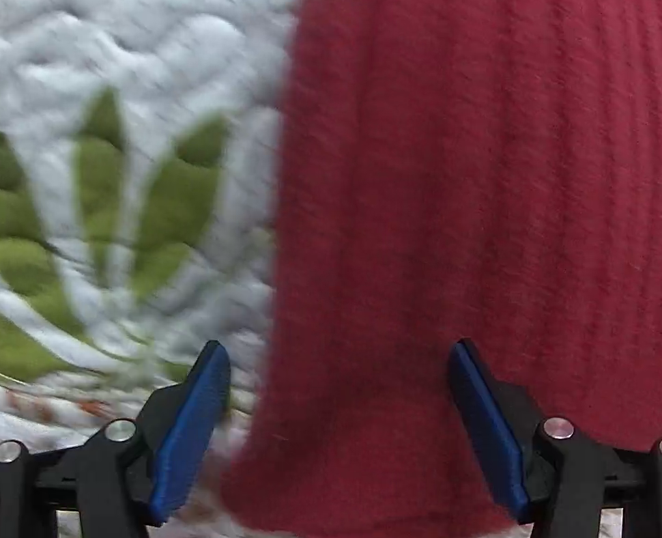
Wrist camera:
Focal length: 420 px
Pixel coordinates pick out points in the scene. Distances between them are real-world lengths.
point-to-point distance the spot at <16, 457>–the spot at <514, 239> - 15.3 centimeters
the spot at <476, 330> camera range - 13.5 centimeters
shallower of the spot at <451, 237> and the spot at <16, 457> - The spot at <16, 457>
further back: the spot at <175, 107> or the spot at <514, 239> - The spot at <514, 239>
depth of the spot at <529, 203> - 13.3 centimeters
